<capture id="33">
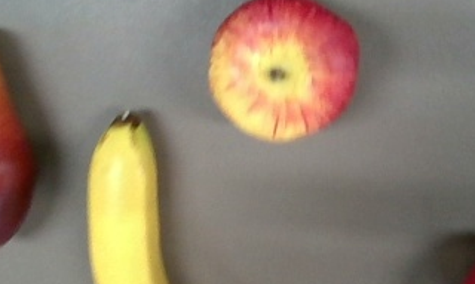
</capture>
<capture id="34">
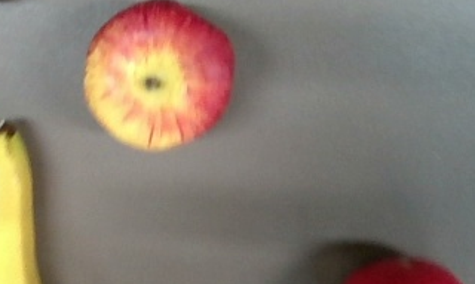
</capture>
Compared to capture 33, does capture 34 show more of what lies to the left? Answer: no
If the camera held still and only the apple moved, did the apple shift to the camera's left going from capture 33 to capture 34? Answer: yes
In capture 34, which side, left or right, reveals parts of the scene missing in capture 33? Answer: right
